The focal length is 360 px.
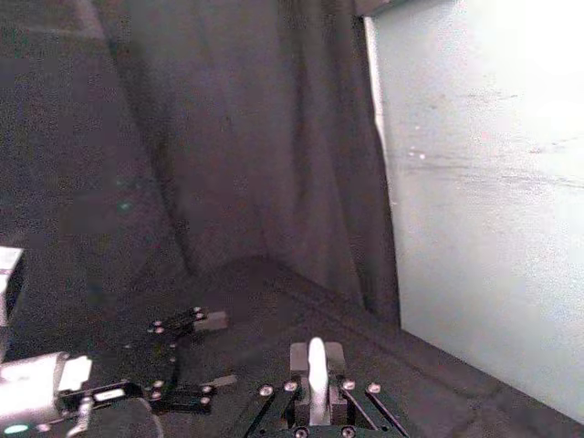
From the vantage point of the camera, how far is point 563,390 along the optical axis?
648 millimetres

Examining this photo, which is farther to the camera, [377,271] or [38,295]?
[377,271]

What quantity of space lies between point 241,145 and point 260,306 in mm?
355

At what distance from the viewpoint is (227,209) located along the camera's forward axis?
0.823 meters

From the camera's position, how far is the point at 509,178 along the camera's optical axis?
0.617 meters

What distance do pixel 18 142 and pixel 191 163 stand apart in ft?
0.977

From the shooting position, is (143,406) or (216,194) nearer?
(143,406)

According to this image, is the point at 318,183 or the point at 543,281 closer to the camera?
the point at 543,281

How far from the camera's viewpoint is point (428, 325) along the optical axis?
0.877 metres

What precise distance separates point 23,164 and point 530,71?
84.9cm

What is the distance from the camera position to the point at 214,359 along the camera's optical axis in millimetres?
520

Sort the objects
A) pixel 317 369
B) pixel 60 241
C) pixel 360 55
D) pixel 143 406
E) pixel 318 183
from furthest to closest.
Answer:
1. pixel 318 183
2. pixel 360 55
3. pixel 60 241
4. pixel 143 406
5. pixel 317 369

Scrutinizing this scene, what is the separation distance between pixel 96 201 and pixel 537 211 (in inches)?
31.24

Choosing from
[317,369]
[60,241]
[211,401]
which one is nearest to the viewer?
[317,369]

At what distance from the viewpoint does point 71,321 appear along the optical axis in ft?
2.359

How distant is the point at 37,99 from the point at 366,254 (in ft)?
2.412

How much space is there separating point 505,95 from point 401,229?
1.222 feet

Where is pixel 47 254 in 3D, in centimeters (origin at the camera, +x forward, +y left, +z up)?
(67.5, 46.2, -6.6)

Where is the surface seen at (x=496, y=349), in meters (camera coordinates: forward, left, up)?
(0.738, -0.426, -0.269)

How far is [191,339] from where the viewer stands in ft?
1.899

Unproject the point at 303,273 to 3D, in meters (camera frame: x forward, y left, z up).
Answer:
(0.903, -0.030, -0.135)

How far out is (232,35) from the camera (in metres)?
0.715

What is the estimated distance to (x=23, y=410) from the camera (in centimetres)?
29.2
